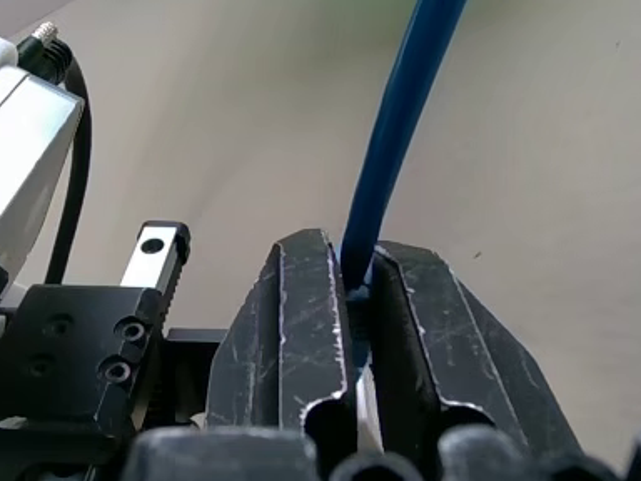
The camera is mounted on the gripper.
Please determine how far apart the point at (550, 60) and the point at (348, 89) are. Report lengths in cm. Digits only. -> 6.6
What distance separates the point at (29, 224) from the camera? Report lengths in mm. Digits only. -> 102
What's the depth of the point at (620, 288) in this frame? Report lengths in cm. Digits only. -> 13.7
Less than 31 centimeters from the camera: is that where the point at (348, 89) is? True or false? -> true
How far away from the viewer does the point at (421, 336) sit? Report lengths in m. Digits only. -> 0.073
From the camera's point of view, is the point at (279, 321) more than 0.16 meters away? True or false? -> false
